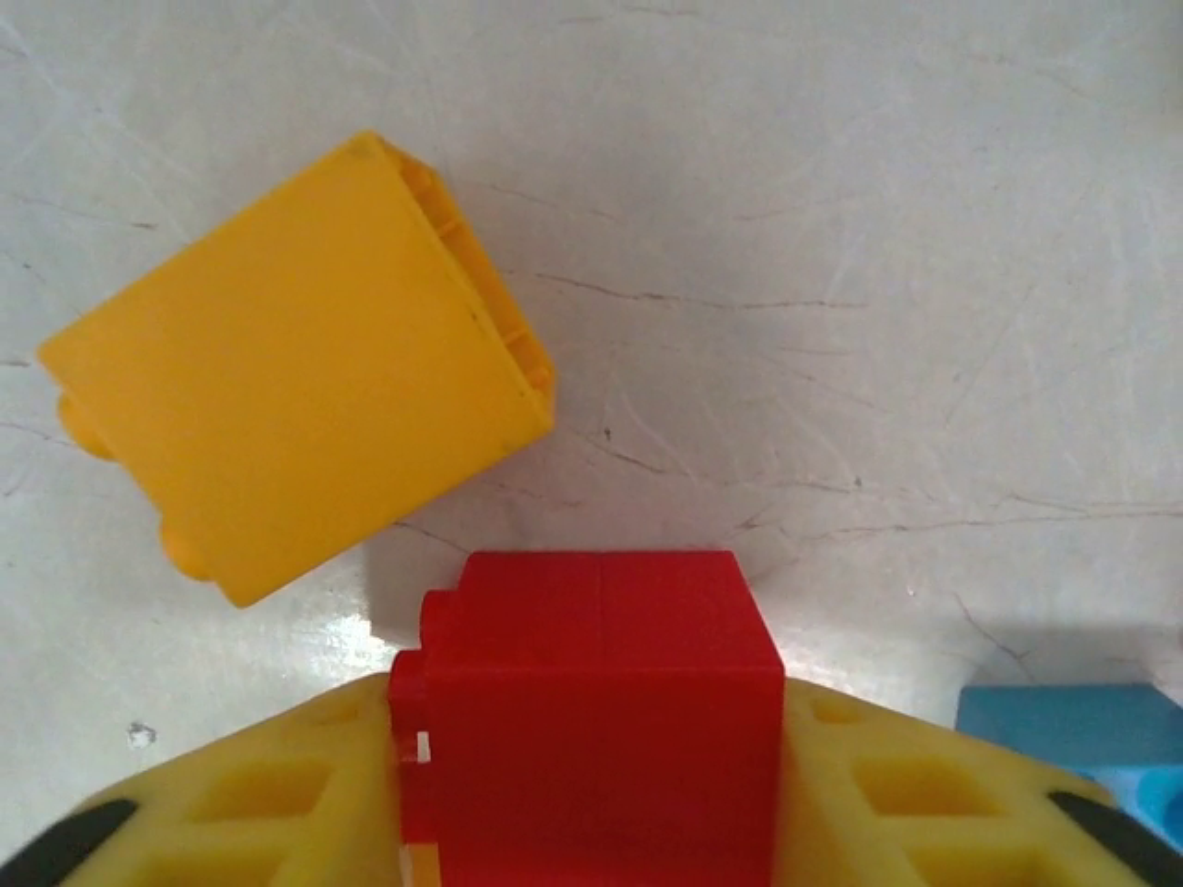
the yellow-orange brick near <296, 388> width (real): 31 mm.
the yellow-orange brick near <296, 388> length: 48 mm.
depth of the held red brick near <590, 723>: 77 mm.
